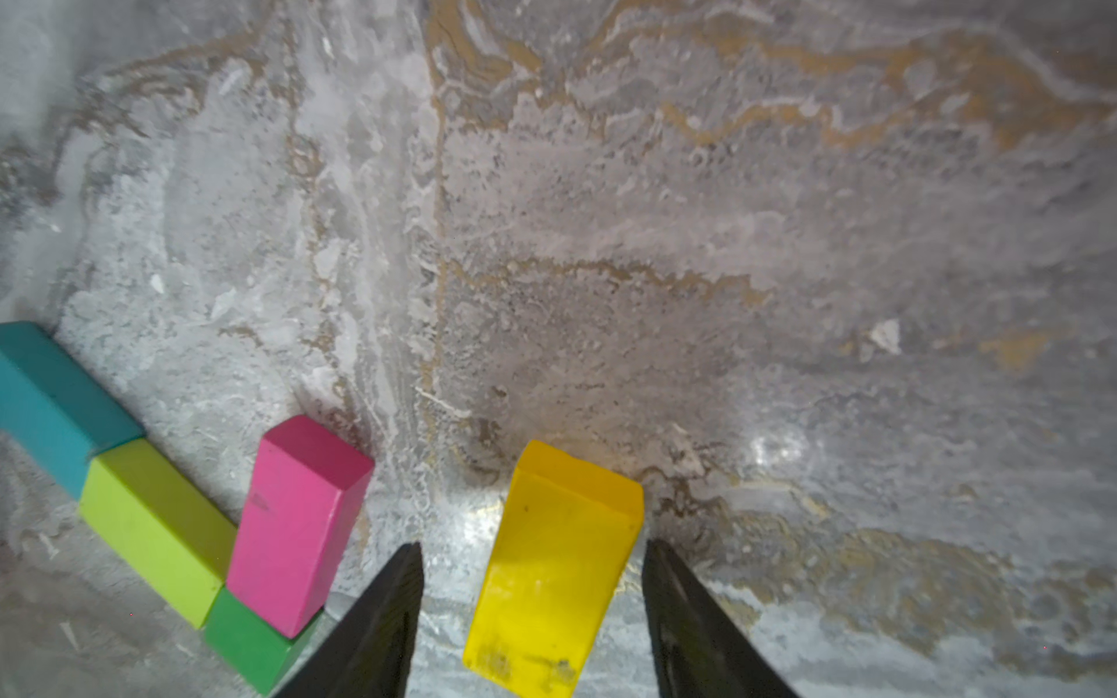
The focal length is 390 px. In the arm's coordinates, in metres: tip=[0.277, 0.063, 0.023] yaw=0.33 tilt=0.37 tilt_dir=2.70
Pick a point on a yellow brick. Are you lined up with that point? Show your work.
Yellow brick: pixel (557, 562)
Spot straight below the gripper: (539, 566)
Gap right in the image ≈ 0.004 m
Gap up in the image ≈ 0.002 m
Image right, in the arm's axes = (cos(yaw), sin(yaw)) = (cos(0.33), sin(0.33)) = (0.946, 0.324)
Image up, in the arm's axes = (-sin(yaw), cos(yaw)) = (-0.324, 0.946)
Move = gap right · image right + gap up · image up = 0.004 · (0.946, 0.324) + 0.002 · (-0.324, 0.946) = (0.003, 0.003) m
New position = tip + move = (0.277, 0.063) + (0.003, 0.003) = (0.280, 0.066) m
Length of the move = √(0.003² + 0.003²) = 0.004 m
Lined up (within 0.02 m)? 0.004 < 0.02, so yes
